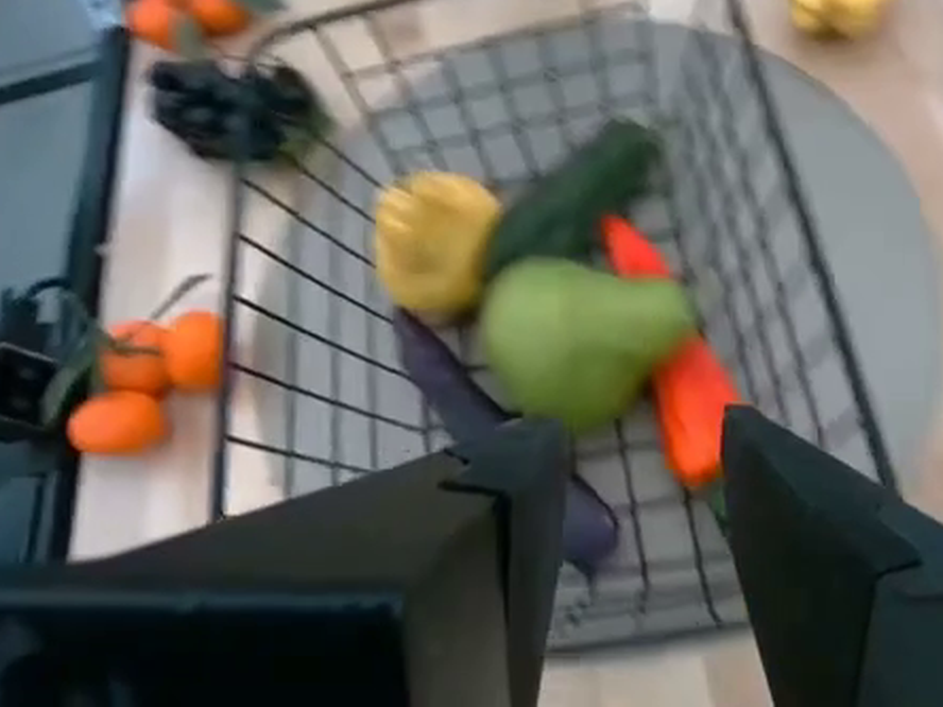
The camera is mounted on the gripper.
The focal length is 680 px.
Hey, how wide's the green pear?
Answer: 7.9 centimetres
Estimate, in the real 3D scene, the distance from the purple eggplant at (470, 412) to the cucumber at (593, 185).
Answer: 13.2 centimetres
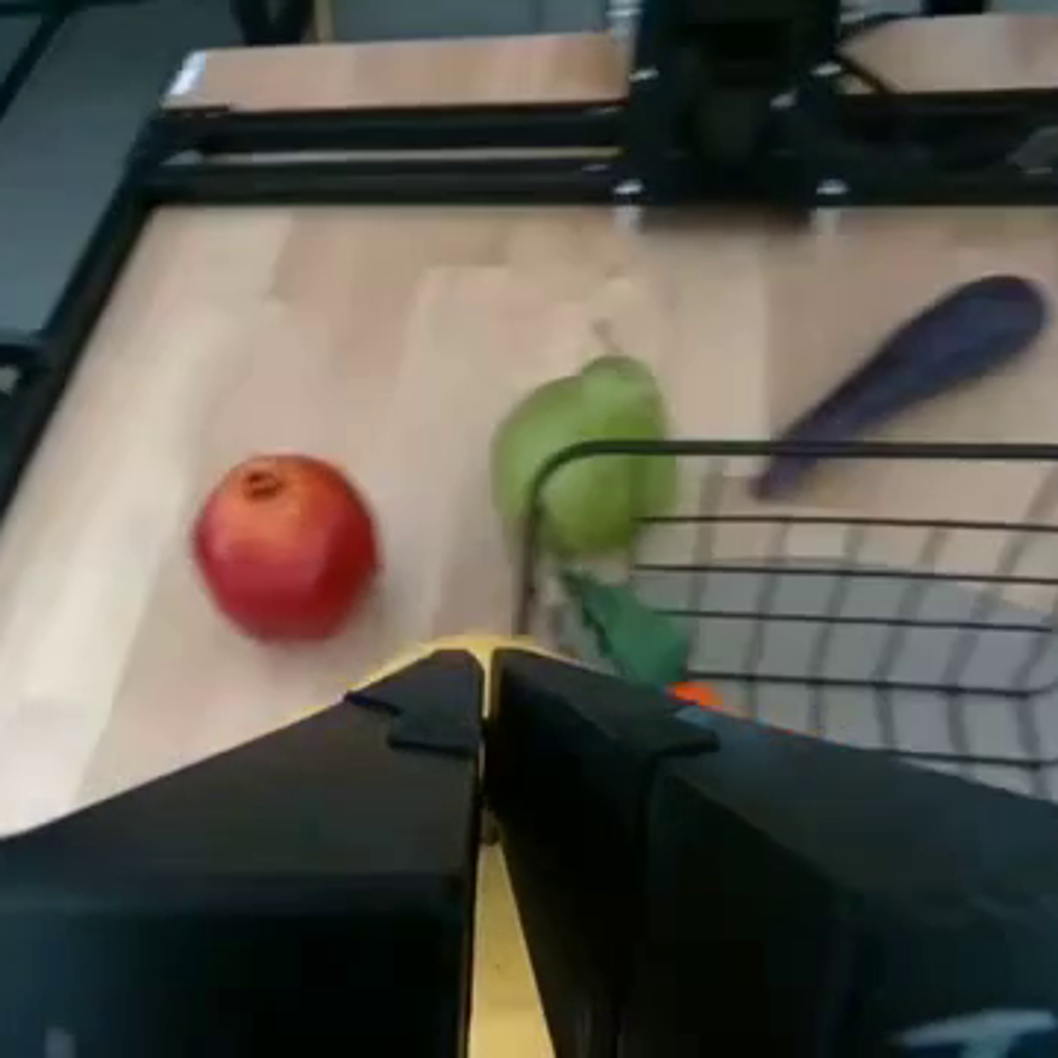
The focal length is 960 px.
Hey, how wide's the apple at (286, 553)?
Answer: 7.2 centimetres
Estimate, in the real 3D scene, the distance from the green pear at (601, 407) to the apple at (286, 553).
Answer: 13.5 centimetres
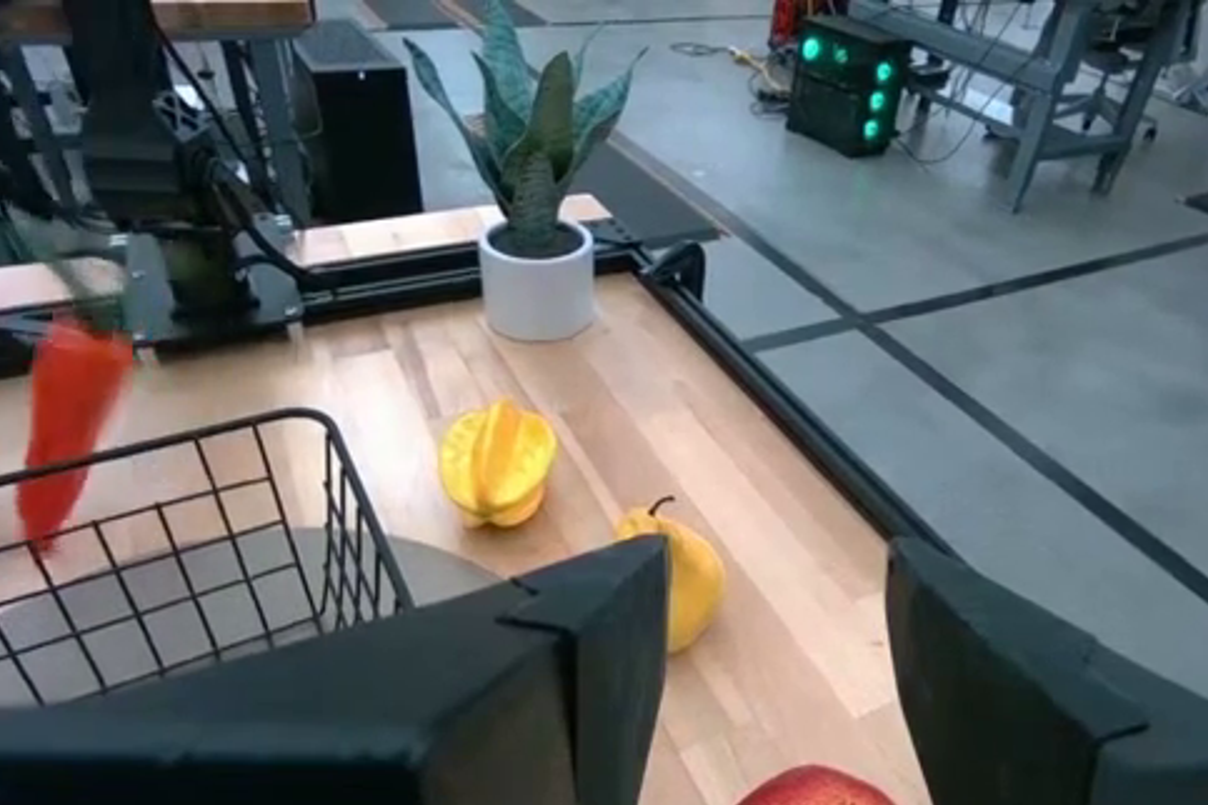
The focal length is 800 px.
Hey, how wide's the starfruit at (501, 446)?
Answer: 7.2 centimetres
Estimate, in the real 3D scene, the distance from the starfruit at (501, 446) to the basket at (261, 573).
Answer: 15.0 centimetres
